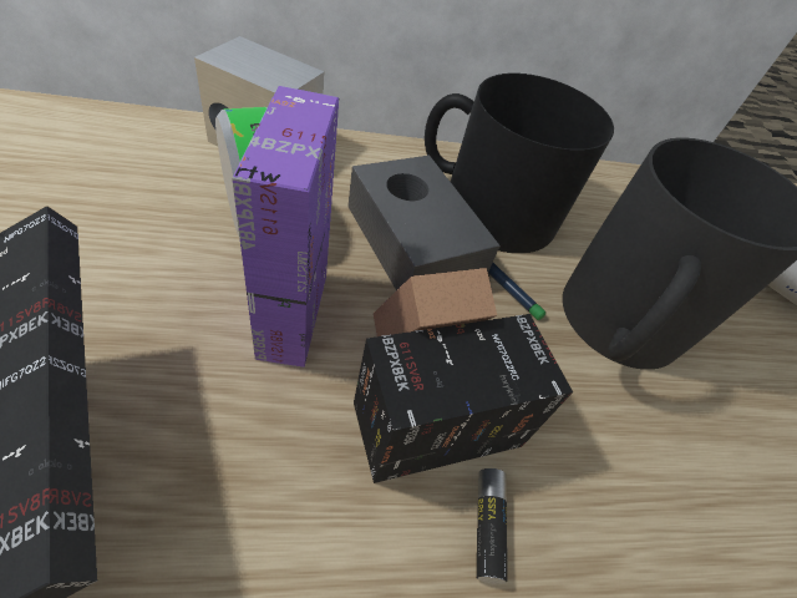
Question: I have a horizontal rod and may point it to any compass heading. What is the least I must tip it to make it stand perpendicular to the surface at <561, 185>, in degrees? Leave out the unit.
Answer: 0

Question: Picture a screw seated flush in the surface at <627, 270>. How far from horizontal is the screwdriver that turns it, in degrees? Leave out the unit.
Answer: 1

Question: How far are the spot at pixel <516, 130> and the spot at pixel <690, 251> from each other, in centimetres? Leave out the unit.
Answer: 19.8

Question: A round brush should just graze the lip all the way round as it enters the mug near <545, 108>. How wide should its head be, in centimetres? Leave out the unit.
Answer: 9.6

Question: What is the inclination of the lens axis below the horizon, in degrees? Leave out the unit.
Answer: 50

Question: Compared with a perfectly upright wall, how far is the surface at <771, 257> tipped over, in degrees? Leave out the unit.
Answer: 0

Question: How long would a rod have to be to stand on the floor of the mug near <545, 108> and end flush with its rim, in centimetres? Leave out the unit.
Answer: 9.2

